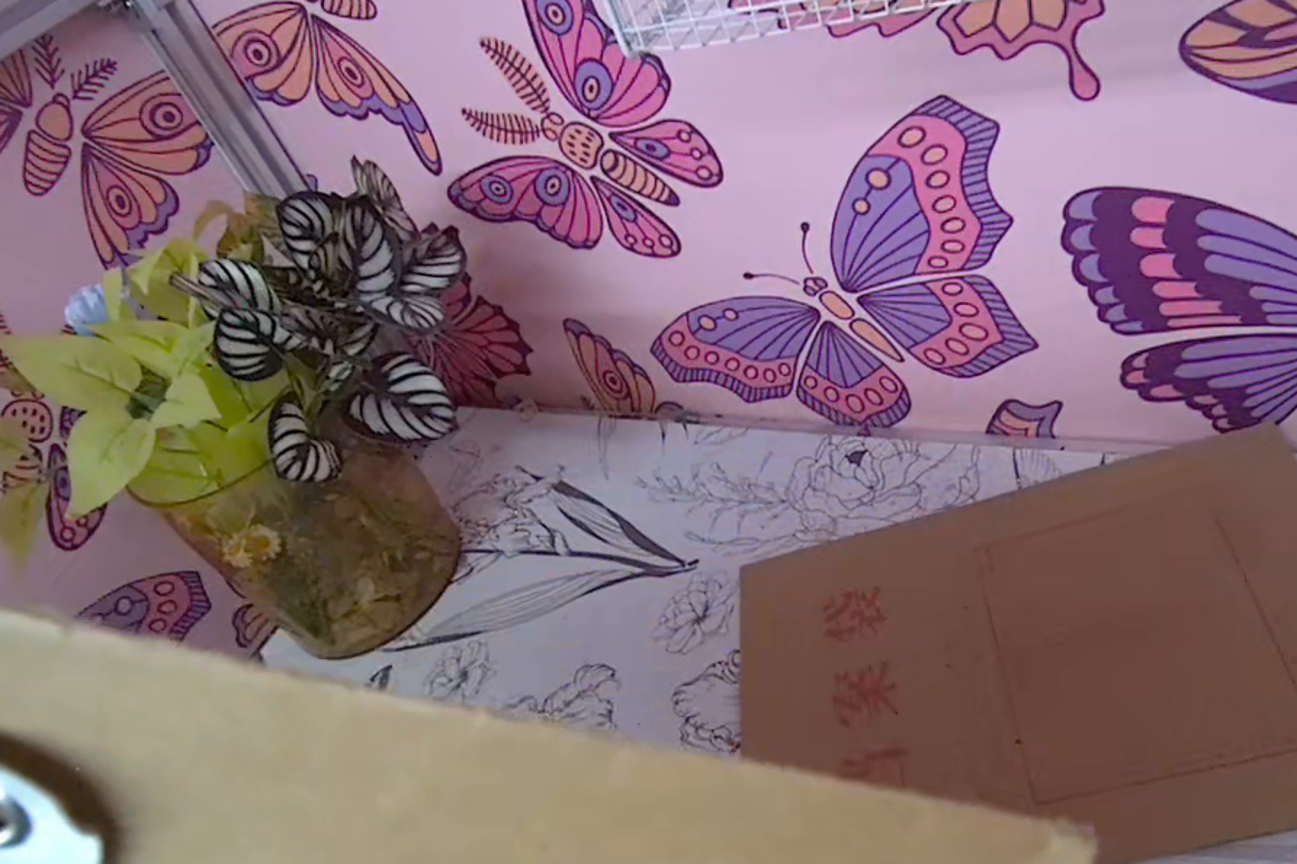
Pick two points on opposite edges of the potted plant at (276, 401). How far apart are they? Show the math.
Real size ≈ 35.7 cm
Edges: (199, 225), (382, 643)
Size in pixels = √((382 − 199)² + (643 − 225)²) = 456 px
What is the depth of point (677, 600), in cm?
66.0
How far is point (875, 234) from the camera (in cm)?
61.9
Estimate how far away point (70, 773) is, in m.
0.10
